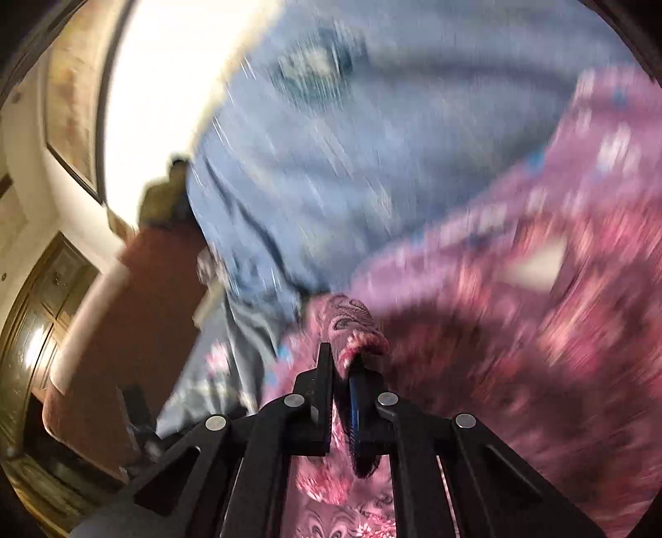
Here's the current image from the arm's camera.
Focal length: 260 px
Between the point at [258, 202] and the maroon floral garment located at [516, 352], the distance is 0.430 metres.
From the look of it, the maroon floral garment located at [516, 352] is 0.132 metres from the camera.
Of the point at [320, 158] and the point at [253, 369], the more remote from the camera is the point at [253, 369].
Seen from the camera, of the point at [286, 104] and the point at [536, 173] the further one is the point at [286, 104].
Comparing the point at [491, 296] with the point at [258, 202], the nearer to the camera is the point at [491, 296].
The point at [373, 138] has a depth from the camera of 0.271 metres.
The real-world distance between the point at [286, 104] and the point at [373, 138] is approximately 0.144 metres.
